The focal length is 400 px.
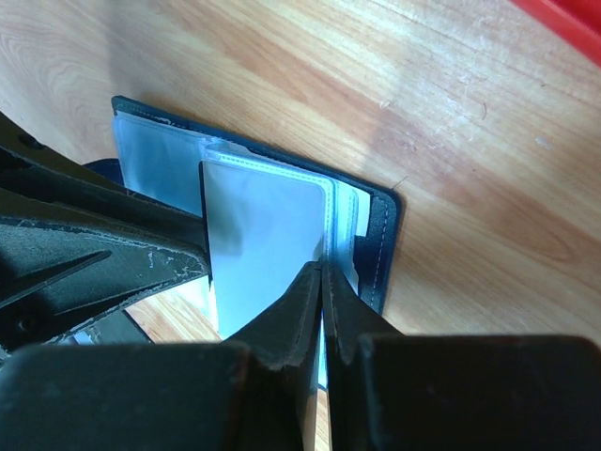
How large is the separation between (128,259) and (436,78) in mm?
123

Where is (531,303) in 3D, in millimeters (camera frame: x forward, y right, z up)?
(108, 64, -21)

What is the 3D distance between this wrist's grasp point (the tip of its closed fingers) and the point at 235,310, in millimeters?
62

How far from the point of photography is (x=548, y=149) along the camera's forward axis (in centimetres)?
9.0

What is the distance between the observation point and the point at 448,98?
10.1 cm

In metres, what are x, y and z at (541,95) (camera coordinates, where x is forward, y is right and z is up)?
(0.087, 0.055, 0.029)

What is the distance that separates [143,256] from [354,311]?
3.67 inches

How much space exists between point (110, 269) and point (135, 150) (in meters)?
0.07

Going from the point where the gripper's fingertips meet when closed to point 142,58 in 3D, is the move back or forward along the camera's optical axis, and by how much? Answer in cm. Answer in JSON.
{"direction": "forward", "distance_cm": 3.7}

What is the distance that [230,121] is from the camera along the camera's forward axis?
0.532 feet

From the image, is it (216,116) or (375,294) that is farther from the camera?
(216,116)

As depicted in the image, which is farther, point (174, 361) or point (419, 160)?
point (419, 160)

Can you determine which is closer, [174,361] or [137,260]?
[174,361]

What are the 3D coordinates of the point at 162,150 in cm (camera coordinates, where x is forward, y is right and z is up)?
(18.9, -6.3, 3.4)

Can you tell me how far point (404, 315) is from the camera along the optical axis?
0.14 meters

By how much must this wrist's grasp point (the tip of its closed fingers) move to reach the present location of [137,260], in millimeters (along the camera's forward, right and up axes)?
(5, -64, 4)

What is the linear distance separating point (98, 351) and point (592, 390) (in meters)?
0.04

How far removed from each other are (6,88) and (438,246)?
0.36 m

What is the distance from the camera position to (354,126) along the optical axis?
0.12 meters

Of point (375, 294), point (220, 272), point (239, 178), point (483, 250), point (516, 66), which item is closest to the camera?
point (516, 66)

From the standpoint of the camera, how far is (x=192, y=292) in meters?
0.25

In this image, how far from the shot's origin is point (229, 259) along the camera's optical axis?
0.603 feet

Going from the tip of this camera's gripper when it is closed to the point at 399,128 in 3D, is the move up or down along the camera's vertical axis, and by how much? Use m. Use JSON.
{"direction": "up", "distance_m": 0.045}

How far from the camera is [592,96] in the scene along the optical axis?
0.08 metres

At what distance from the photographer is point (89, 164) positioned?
22.7 cm

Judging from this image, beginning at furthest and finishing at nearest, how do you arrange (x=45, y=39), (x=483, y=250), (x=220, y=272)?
1. (x=45, y=39)
2. (x=220, y=272)
3. (x=483, y=250)

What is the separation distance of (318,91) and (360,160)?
0.084ft
